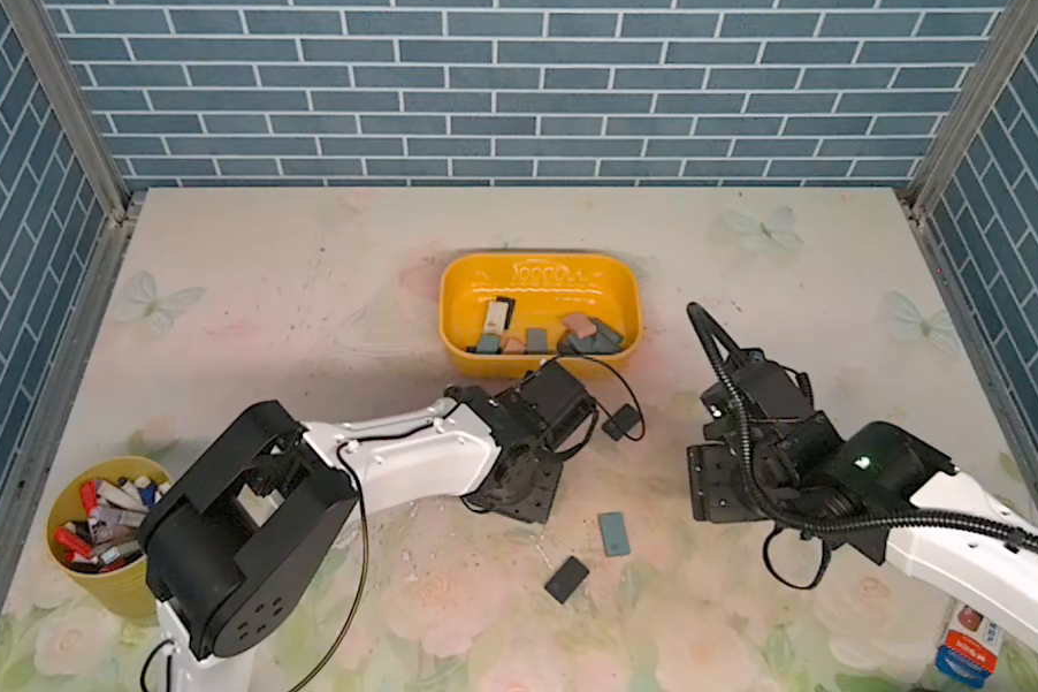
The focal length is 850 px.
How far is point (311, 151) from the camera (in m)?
1.214
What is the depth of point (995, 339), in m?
1.116
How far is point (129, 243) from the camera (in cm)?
118.9
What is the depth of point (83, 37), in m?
1.063
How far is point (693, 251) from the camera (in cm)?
118.9
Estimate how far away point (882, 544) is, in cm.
54.7
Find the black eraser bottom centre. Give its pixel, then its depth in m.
(571, 575), 0.883 m
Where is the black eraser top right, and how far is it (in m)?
(626, 417), 0.993 m
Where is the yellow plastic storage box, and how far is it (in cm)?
(548, 287), 112.4 cm
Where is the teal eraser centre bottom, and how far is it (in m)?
(616, 542), 0.901 m
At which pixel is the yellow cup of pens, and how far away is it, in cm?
(98, 537), 78.1 cm
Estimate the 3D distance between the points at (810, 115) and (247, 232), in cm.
79.8
